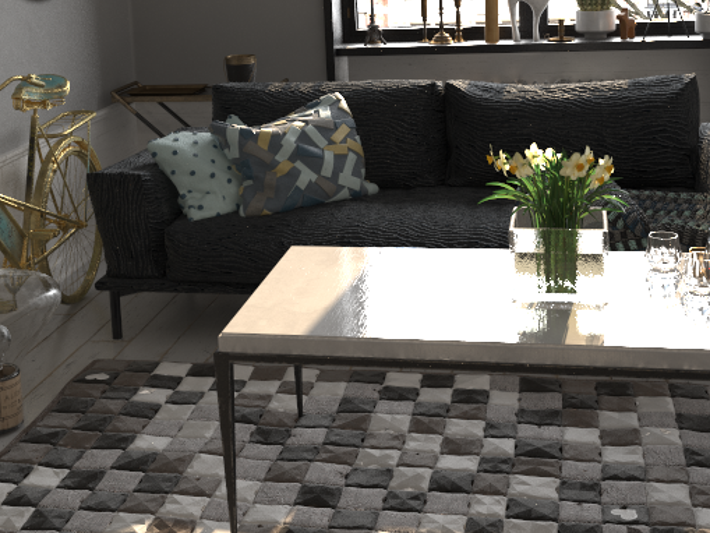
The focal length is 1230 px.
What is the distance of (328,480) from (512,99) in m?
1.75

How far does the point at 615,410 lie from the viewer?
3566 mm

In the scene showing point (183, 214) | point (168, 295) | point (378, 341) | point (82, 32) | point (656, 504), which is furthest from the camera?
point (82, 32)

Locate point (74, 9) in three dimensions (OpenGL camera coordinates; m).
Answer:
(-1.17, 1.07, -5.03)

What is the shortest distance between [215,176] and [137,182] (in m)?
0.27

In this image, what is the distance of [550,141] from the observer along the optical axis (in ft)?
14.2

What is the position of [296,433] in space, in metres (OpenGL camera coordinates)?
(-0.16, -0.45, -3.46)

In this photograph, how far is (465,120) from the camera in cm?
441

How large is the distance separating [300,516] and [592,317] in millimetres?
831

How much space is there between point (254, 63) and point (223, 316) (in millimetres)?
1326

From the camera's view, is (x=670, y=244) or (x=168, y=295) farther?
(x=168, y=295)

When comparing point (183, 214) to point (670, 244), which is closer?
point (670, 244)

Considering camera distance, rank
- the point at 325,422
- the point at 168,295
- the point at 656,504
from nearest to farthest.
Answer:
1. the point at 656,504
2. the point at 325,422
3. the point at 168,295

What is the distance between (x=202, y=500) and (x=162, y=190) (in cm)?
142

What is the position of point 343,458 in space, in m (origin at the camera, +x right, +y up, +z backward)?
(-0.03, -0.49, -3.30)

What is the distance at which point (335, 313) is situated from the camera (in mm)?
2887

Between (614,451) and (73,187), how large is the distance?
2.66 m

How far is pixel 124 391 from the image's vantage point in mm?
3771

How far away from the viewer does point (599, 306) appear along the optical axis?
288 cm

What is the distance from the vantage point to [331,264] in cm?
326

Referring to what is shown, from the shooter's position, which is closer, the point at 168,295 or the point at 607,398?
the point at 607,398

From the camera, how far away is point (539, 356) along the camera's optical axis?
2.66 metres

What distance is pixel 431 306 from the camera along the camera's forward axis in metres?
2.91
